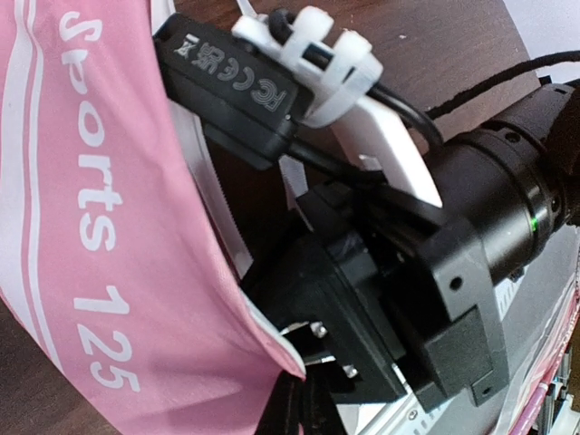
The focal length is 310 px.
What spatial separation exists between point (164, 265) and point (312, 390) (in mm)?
71

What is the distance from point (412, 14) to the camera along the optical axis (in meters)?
0.215

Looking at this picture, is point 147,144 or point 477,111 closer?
point 147,144

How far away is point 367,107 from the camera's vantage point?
82mm

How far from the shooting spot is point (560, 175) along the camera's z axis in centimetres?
8.0

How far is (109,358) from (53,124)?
10.3cm

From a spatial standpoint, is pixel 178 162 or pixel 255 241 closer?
pixel 178 162

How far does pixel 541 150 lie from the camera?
8.3 cm

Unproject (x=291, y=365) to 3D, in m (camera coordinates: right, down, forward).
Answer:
(-0.002, 0.042, 0.087)

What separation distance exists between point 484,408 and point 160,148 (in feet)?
1.394

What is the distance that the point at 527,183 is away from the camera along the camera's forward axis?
8.1cm

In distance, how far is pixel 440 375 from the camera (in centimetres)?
7.5

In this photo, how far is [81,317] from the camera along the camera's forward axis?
10.4 centimetres

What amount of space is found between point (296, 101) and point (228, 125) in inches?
0.70

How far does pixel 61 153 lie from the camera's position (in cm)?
9.7

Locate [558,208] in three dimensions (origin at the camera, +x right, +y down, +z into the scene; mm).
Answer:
(96, -7, 84)

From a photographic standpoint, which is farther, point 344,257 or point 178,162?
point 178,162

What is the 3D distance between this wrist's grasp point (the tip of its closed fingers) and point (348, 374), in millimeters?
17

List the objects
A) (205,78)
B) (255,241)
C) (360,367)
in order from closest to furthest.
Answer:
(205,78)
(360,367)
(255,241)

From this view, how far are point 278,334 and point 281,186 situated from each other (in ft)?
0.297

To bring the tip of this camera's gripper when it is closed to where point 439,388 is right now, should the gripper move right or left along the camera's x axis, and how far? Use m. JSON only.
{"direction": "right", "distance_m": 0.044}

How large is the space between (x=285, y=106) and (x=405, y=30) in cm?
21.6

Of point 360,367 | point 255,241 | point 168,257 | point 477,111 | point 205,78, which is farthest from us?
point 477,111

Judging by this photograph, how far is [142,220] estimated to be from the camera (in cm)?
10.6

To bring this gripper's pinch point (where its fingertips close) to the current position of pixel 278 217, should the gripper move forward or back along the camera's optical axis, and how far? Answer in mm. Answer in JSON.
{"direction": "forward", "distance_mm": 68}

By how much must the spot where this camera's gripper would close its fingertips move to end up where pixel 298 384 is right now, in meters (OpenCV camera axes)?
(-0.001, -0.007, -0.011)

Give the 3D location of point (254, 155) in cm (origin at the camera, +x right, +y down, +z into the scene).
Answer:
(-1.1, -1.8, 7.4)
